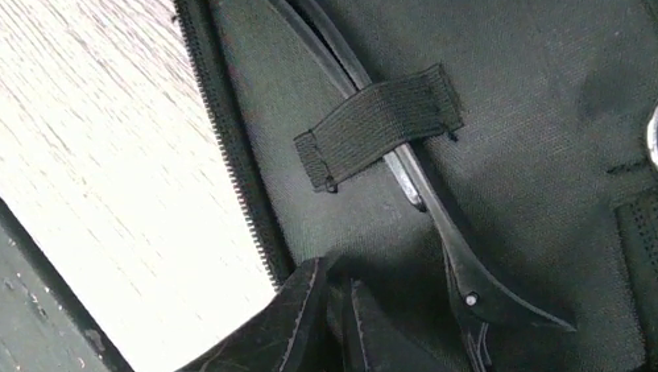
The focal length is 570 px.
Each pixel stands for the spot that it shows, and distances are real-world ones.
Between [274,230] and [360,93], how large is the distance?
0.149ft

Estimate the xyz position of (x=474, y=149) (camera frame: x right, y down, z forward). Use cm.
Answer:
(3.3, -0.8, 13.1)

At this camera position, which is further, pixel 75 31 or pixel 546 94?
pixel 75 31

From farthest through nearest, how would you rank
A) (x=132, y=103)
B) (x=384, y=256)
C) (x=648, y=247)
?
(x=132, y=103) > (x=384, y=256) > (x=648, y=247)

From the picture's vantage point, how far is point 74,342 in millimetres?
209

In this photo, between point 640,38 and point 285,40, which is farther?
point 285,40

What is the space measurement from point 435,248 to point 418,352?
0.04m

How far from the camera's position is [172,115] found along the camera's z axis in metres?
0.18

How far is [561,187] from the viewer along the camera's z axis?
123mm

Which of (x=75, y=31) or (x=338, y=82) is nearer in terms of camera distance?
(x=338, y=82)

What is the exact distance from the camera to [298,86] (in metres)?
0.15

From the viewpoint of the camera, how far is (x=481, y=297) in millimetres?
124

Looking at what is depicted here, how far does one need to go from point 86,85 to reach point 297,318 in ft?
0.43

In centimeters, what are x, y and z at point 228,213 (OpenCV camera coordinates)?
(-3.0, 0.8, 17.4)

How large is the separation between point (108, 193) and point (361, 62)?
0.343 feet

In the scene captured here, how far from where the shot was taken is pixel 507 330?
0.12 metres

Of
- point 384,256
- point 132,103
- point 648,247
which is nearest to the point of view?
point 648,247

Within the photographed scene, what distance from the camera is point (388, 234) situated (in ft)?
0.46

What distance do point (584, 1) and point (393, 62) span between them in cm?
4.3

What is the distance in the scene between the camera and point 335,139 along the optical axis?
0.471ft

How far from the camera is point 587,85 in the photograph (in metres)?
0.12

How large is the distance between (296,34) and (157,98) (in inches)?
2.36

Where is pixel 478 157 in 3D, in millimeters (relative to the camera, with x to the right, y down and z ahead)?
(34, -6, 131)
